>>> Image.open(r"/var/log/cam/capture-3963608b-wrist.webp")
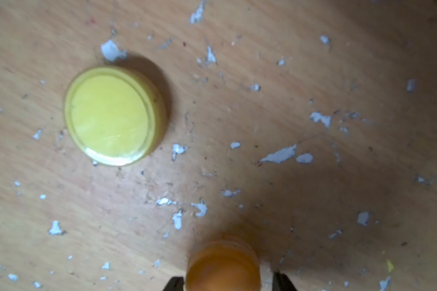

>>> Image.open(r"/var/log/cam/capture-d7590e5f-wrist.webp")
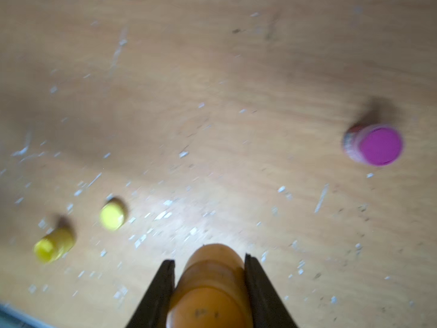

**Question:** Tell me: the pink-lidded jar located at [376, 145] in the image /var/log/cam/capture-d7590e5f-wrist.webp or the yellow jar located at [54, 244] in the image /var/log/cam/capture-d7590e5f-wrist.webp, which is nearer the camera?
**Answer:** the pink-lidded jar

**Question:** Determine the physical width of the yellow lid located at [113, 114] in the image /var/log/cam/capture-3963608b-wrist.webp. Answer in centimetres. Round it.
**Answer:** ~3 cm

